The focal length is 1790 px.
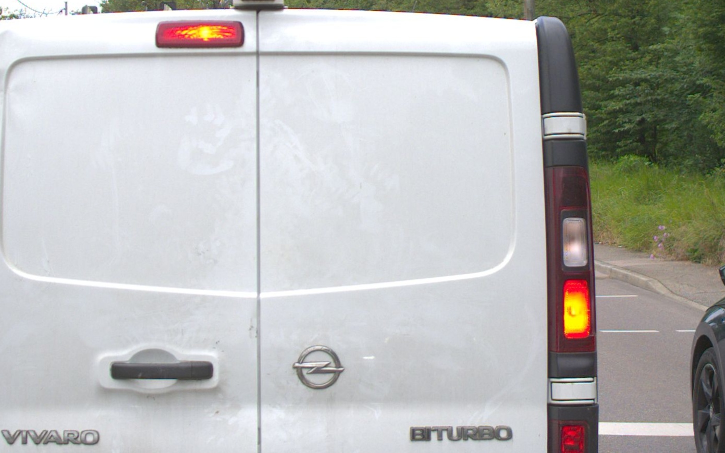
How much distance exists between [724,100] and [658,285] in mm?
17304

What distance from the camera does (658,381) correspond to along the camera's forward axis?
1279cm

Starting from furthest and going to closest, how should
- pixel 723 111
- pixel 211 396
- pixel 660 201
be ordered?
1. pixel 723 111
2. pixel 660 201
3. pixel 211 396

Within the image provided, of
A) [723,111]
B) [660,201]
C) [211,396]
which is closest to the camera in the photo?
[211,396]

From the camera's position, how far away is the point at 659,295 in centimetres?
2057

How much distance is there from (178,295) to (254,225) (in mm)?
265

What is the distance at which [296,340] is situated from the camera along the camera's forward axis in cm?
462

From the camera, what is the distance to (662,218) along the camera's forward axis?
27.1 meters

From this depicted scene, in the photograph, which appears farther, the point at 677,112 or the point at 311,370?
the point at 677,112

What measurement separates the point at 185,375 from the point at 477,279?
0.80 meters

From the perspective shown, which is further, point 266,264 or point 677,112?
point 677,112

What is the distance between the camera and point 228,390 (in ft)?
15.0

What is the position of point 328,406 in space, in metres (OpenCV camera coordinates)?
(-0.09, 0.46, 4.64)

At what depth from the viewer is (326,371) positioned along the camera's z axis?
4612 millimetres

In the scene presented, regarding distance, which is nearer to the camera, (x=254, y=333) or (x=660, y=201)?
(x=254, y=333)

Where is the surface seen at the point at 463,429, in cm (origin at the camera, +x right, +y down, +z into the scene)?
(26, 52, 463)

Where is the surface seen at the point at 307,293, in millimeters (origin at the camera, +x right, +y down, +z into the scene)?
(-143, 172, 4633)

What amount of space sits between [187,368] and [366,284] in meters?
0.51

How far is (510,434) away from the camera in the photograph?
15.4 ft

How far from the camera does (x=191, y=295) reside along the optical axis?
15.0ft

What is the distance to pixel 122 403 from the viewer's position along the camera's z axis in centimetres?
459

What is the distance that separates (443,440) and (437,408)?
0.32ft

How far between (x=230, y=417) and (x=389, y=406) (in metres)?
0.42
